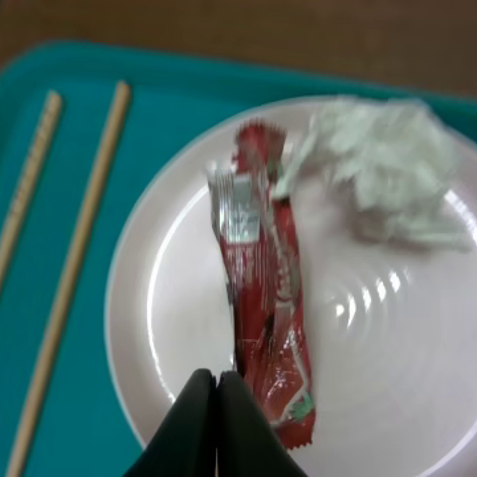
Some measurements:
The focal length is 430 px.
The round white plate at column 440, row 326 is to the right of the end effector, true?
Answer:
yes
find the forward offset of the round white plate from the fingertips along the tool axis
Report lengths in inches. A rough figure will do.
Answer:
3 in
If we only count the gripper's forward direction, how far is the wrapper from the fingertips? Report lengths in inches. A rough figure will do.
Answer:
3 in
